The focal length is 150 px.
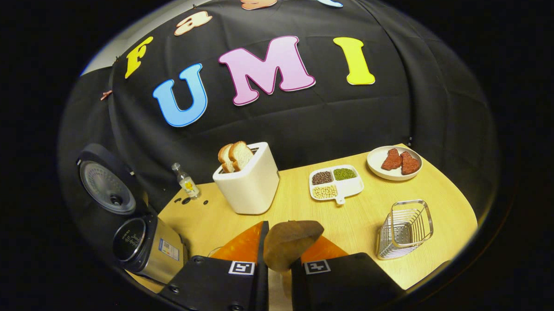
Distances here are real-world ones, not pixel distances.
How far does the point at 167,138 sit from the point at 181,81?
14.06 inches

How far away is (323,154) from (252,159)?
15.67 inches

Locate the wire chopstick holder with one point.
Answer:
(405,230)

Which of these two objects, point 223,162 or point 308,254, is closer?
point 308,254

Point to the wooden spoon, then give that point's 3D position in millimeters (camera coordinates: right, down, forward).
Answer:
[291, 250], at (8, 62, 69)

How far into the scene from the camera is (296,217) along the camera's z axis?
1.179 feet

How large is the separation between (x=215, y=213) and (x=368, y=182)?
0.523 metres

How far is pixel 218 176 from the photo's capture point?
364 mm

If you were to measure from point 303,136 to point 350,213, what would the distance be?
0.421 meters

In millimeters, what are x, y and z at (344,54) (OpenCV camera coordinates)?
(308, -523, 464)

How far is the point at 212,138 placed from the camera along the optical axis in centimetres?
64.0

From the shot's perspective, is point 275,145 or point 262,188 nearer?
point 262,188

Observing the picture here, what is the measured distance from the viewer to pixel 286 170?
1.946ft

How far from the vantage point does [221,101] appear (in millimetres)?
563

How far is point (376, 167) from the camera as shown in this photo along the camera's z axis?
42.4 centimetres

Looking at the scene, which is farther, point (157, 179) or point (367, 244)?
point (157, 179)

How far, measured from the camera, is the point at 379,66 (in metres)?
0.476

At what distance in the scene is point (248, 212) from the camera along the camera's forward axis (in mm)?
403

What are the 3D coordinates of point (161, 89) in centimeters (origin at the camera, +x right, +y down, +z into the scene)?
(-60.0, -39.6, 51.4)
